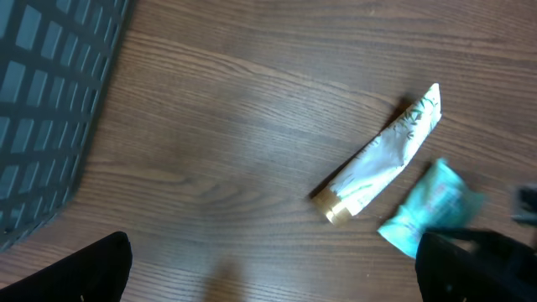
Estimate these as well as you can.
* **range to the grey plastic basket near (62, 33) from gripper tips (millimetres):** 238
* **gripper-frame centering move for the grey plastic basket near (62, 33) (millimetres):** 164 left and 62 up
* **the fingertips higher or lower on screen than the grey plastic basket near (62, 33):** lower
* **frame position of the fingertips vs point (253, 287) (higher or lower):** higher
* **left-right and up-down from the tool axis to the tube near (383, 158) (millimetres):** 141 right and 84 down
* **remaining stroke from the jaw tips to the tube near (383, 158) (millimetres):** 229
